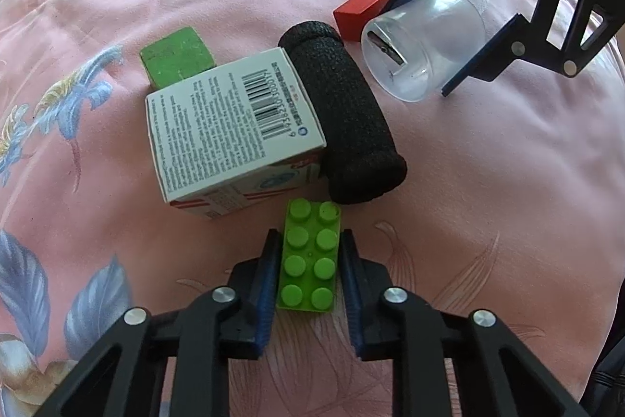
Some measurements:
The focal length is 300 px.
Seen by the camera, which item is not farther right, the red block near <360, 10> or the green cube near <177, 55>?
The green cube.
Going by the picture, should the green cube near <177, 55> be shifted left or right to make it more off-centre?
Left.
